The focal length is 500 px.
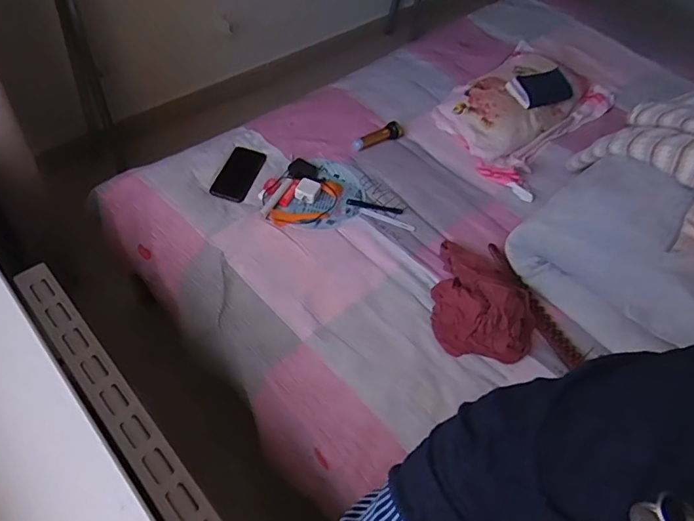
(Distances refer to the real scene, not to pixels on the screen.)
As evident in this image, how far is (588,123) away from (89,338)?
4.373ft

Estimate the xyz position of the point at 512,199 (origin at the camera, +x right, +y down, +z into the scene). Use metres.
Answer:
(0.387, -0.143, 1.226)

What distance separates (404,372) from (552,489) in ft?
1.899

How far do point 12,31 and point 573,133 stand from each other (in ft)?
5.676

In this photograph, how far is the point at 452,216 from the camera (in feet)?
3.830

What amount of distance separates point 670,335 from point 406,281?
1.496 ft

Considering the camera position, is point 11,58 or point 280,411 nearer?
point 280,411

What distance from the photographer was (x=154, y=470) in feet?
2.435

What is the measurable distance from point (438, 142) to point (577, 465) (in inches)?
43.32

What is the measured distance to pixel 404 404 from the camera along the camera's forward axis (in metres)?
0.865

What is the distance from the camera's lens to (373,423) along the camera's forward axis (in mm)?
840

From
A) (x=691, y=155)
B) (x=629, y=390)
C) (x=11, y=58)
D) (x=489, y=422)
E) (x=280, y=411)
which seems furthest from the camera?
(x=11, y=58)

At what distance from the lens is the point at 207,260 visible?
977 mm

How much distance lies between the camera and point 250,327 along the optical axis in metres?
0.921

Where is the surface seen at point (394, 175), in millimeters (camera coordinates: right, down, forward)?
(112, -205, 1229)

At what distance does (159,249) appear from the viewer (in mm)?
1017

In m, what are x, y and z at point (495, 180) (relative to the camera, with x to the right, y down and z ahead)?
(0.355, -0.193, 1.244)

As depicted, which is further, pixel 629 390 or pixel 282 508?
pixel 282 508

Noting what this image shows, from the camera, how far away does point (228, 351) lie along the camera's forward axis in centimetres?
92.3

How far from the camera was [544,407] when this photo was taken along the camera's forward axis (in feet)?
1.127

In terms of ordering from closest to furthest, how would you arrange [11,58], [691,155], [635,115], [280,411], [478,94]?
[280,411] < [691,155] < [635,115] < [478,94] < [11,58]

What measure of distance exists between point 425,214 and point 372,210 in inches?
4.83

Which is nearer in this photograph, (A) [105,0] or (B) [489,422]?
(B) [489,422]
